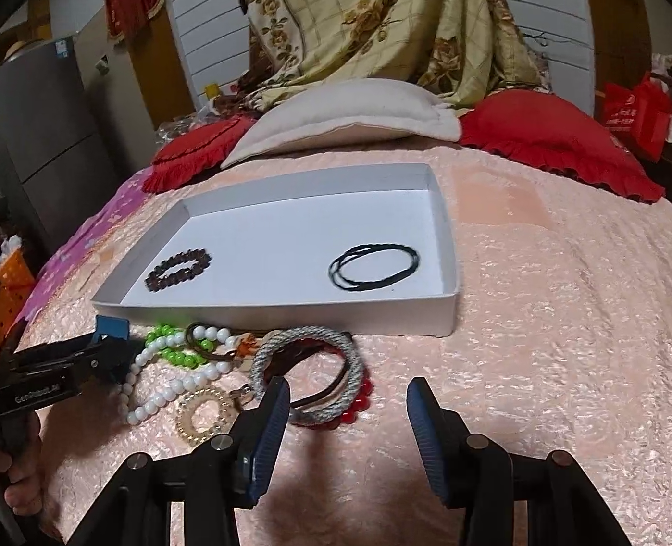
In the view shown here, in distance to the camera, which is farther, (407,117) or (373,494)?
(407,117)

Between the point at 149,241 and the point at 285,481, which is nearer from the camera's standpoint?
the point at 285,481

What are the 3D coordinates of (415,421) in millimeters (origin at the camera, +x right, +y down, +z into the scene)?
(29, 54, 96)

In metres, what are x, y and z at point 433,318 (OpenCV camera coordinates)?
(0.055, 0.025, 0.159)

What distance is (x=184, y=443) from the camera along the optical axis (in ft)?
0.45

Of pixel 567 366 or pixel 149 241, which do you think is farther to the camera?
pixel 149 241

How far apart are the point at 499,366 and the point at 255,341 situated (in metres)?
0.15

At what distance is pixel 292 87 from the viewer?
858mm

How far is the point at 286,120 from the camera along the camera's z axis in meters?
0.48

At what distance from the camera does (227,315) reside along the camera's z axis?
0.18 meters

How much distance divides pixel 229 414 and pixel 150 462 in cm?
9.2

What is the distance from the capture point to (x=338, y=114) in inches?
17.13

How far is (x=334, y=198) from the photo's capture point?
0.33 m

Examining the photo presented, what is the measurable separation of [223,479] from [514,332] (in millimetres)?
170

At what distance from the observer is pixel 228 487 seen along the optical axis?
2.29 inches

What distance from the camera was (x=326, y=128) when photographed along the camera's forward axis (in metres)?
0.44

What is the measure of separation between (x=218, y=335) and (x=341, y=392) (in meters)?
0.10
